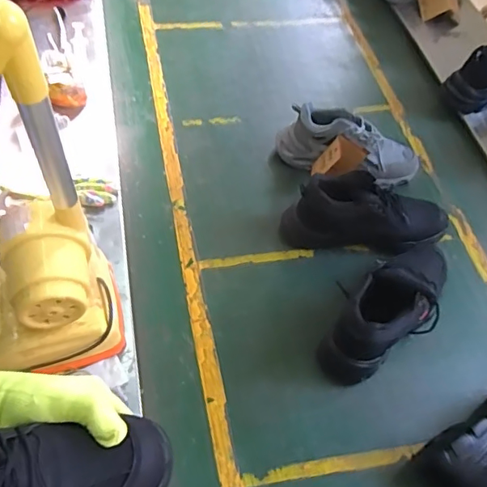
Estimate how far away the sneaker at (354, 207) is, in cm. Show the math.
Edges: (282, 214), (448, 224)
Real size parallel to the image plane ≈ 31.2 cm
Apparent size = √((448 − 282)² + (224 − 214)²) = 166 px
Focal length ≈ 500 px
Distance = focal length × real size / apparent size = 500 × 31.2 / 166 = 94.0 cm
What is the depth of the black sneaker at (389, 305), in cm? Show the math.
Edges: (319, 364), (447, 267)
Real size parallel to the image plane ≈ 26.6 cm
Apparent size = √((447 − 319)² + (364 − 267)²) = 161 px
Distance = focal length × real size / apparent size = 500 × 26.6 / 161 = 82.6 cm
